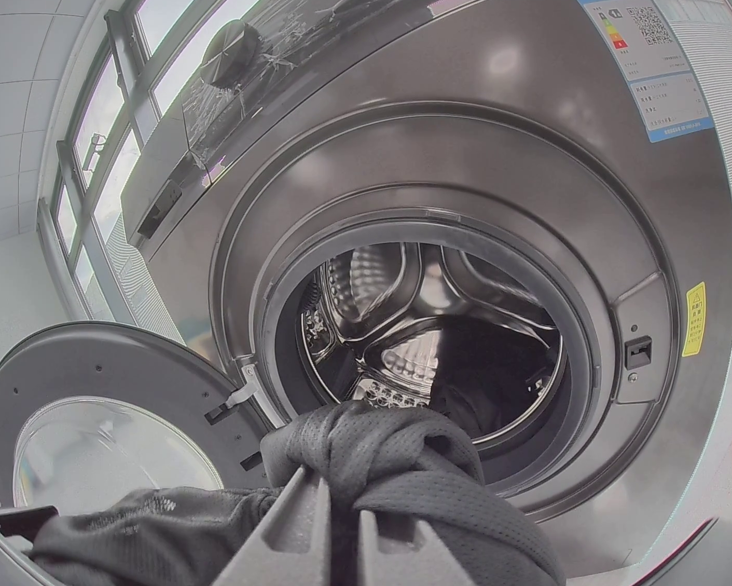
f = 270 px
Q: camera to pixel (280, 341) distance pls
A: Around 28.2cm.
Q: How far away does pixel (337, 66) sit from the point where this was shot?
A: That's 14.8cm.
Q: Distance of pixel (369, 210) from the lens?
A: 19.0cm, roughly.
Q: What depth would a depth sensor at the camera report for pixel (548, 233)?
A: Its depth is about 15.5cm.
